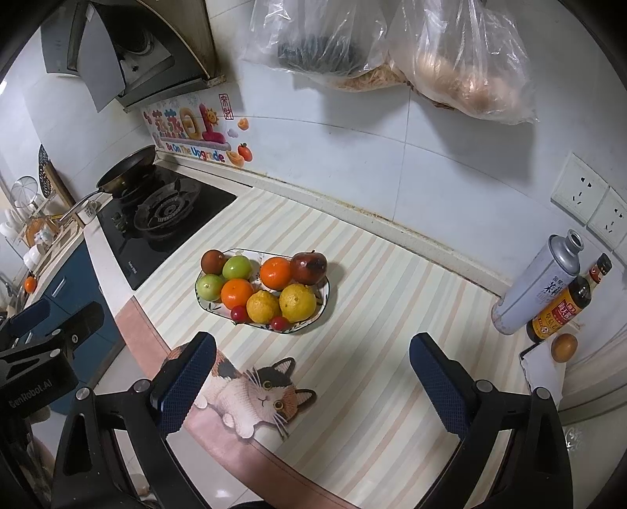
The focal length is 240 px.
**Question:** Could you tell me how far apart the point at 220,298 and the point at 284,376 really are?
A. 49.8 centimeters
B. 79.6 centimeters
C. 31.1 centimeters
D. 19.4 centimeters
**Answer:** D. 19.4 centimeters

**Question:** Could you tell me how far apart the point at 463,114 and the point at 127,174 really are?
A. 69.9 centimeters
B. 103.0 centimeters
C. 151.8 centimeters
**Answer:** B. 103.0 centimeters

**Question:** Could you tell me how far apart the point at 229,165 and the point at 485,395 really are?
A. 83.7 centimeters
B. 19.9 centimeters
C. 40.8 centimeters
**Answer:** A. 83.7 centimeters

